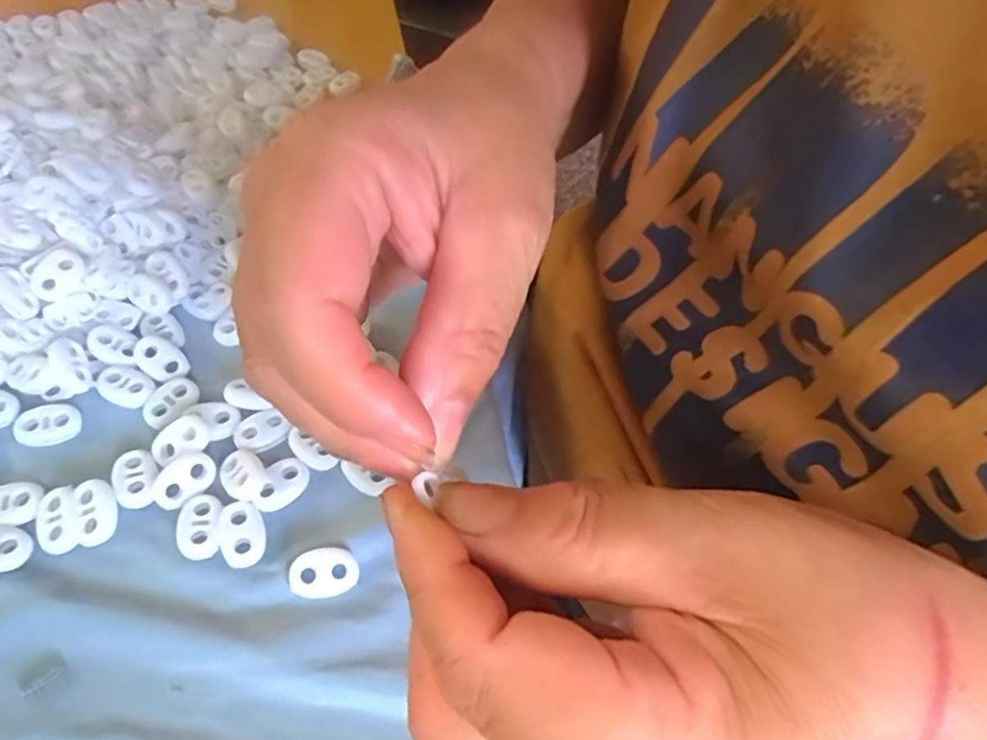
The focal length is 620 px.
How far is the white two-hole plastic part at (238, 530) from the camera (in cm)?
21.2
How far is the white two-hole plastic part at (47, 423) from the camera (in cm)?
23.2
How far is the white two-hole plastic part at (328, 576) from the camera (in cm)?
20.6
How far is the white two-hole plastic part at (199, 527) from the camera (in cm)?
21.2
